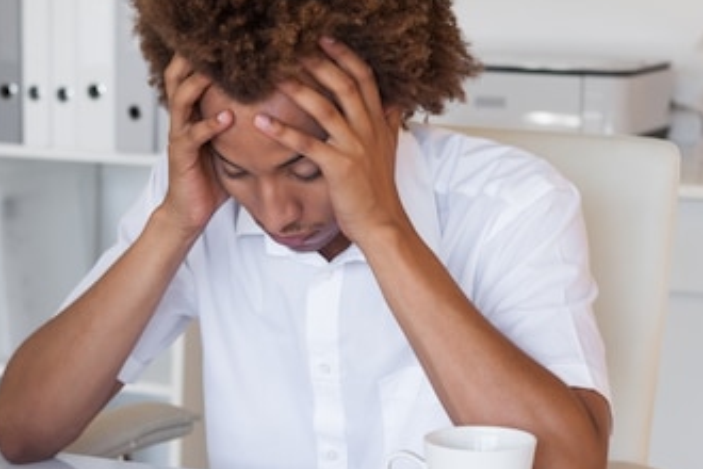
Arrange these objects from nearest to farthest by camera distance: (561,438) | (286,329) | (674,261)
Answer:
1. (561,438)
2. (286,329)
3. (674,261)

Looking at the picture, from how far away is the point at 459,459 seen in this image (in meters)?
1.32

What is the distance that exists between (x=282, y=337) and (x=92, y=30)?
1.27 metres

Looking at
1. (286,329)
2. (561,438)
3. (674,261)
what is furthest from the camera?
(674,261)

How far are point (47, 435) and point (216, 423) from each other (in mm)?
199

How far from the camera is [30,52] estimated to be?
301 centimetres

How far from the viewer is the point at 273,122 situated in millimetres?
1578

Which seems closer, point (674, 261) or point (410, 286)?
point (410, 286)

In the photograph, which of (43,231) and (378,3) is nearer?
(378,3)

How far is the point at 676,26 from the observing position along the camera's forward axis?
3142mm

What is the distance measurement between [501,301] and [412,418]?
158 mm

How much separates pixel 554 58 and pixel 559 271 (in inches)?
54.0

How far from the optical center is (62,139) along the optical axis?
3024 mm

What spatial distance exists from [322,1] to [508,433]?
0.41m

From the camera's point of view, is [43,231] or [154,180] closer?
[154,180]

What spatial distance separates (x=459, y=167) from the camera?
70.8 inches

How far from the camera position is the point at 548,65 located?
291 centimetres

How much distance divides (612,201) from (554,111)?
0.95 meters

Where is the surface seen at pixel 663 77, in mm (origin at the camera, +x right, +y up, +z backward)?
(502, 252, -3032)

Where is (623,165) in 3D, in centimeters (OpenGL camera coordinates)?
(28, 7, -196)

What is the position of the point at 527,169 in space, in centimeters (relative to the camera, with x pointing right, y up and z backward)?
(16, 6, -176)

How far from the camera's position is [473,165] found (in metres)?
1.79

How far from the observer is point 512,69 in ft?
9.59
